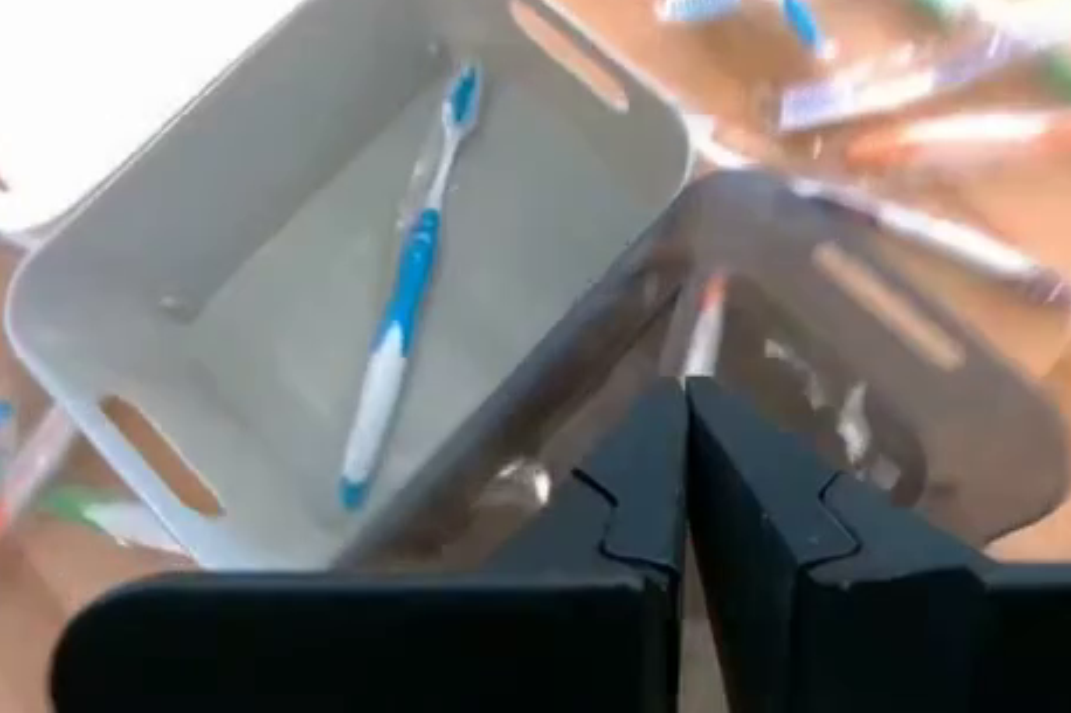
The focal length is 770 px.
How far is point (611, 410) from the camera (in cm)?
29.8
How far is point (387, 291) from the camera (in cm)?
31.2
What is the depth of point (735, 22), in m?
0.334
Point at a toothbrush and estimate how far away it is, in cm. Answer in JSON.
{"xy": [459, 108], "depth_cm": 31.1}
